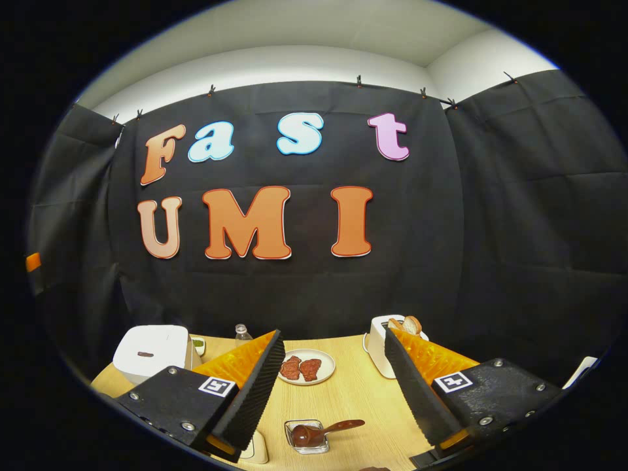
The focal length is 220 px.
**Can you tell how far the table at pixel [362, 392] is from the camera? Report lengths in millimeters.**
407 millimeters

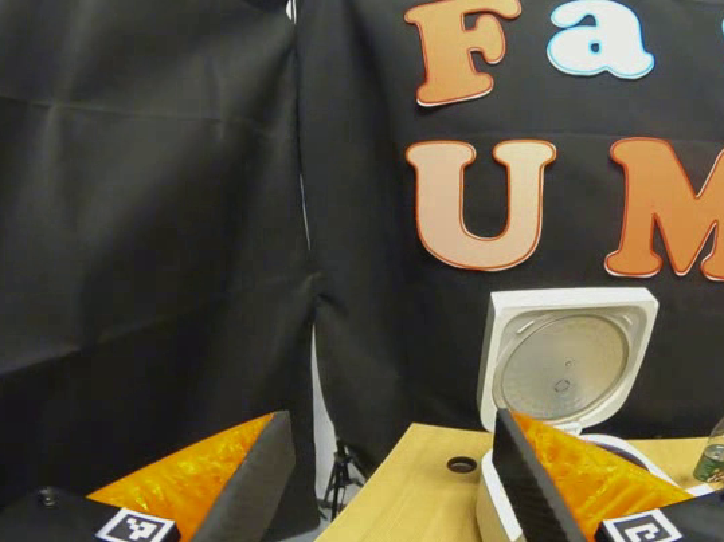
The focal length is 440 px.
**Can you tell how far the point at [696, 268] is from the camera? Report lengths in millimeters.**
669 millimeters

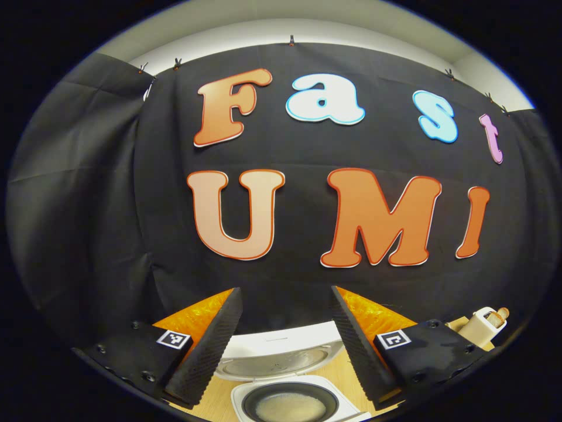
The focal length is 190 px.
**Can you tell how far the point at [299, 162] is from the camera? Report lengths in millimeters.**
482 millimeters

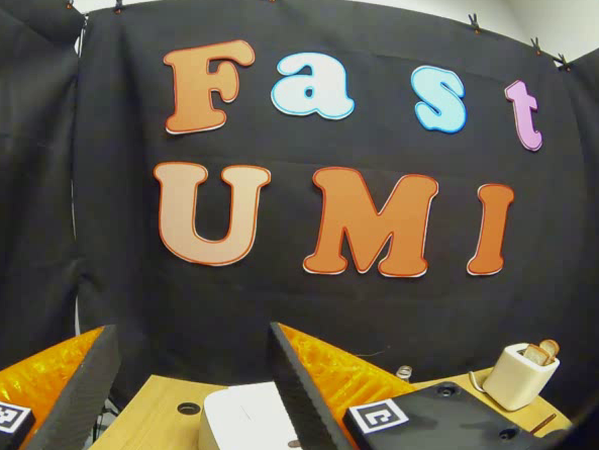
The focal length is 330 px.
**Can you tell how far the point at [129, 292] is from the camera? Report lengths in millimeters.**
876 millimeters

